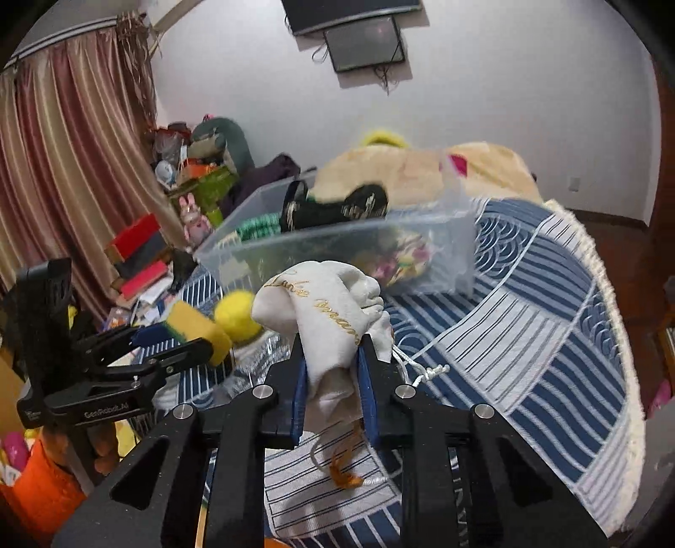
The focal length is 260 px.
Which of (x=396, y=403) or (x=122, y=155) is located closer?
(x=396, y=403)

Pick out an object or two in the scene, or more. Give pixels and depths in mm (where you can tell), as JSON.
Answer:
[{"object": "bin", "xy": [337, 249], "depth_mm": 190}, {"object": "curtain", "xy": [76, 169]}, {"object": "white drawstring pouch", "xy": [333, 321], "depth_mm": 106}, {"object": "beige blanket", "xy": [422, 173], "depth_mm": 625}]

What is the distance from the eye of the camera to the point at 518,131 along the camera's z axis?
1.01 m

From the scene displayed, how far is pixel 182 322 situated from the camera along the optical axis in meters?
0.19

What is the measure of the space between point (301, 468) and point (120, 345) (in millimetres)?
188

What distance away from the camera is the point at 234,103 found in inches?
55.94

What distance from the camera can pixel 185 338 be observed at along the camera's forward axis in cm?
17.9

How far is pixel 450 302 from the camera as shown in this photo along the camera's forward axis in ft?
0.62

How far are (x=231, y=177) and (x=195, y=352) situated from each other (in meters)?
1.72

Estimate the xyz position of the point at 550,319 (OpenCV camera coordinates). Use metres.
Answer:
(0.154, 0.028, 0.132)

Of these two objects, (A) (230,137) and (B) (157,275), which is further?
(A) (230,137)

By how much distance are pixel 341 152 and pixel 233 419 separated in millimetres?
1671

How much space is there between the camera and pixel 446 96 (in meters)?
1.06

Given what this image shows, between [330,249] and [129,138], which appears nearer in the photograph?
[330,249]

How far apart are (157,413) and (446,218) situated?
29.1cm

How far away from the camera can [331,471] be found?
0.402 ft

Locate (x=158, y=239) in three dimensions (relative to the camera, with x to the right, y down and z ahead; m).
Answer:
(-0.823, -0.192, 1.048)

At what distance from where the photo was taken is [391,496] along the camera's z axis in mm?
101
